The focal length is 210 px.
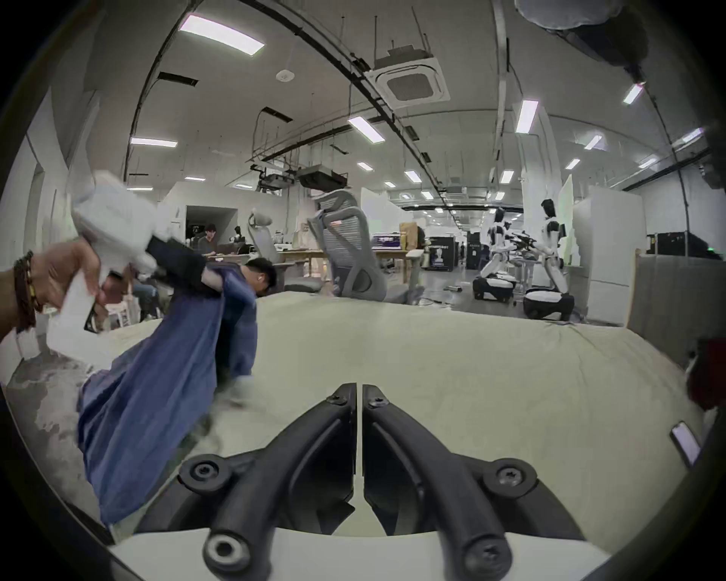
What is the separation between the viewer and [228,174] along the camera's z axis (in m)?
6.371

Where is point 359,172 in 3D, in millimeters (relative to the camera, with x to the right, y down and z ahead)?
(-188, -5228, 8588)

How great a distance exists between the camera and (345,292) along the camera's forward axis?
3.964 ft

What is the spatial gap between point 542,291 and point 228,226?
8.727m

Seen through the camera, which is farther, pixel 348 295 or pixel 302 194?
pixel 302 194

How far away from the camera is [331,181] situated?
6.708 meters

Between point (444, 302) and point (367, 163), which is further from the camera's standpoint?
point (367, 163)

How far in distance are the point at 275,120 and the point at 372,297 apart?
23.645ft

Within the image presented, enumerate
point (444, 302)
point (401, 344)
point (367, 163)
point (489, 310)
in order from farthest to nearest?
point (367, 163) → point (444, 302) → point (489, 310) → point (401, 344)

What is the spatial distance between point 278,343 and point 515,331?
2.573ft

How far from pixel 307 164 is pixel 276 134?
175.1cm

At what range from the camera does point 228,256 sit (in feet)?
9.441

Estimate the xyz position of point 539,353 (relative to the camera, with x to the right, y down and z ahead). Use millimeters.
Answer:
(500, 177, 463)

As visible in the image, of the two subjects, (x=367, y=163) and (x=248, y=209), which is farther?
(x=367, y=163)

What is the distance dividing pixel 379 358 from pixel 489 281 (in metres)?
3.324

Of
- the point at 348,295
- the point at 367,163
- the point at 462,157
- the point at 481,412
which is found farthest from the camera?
the point at 367,163

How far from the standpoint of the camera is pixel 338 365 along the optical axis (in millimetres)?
470

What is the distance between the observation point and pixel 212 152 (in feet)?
18.597

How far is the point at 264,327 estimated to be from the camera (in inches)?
27.56

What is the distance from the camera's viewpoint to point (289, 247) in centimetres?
264.7

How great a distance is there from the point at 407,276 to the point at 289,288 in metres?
1.021

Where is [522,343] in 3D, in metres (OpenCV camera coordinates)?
(0.494, 0.163, 0.536)

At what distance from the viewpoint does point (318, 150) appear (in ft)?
23.373
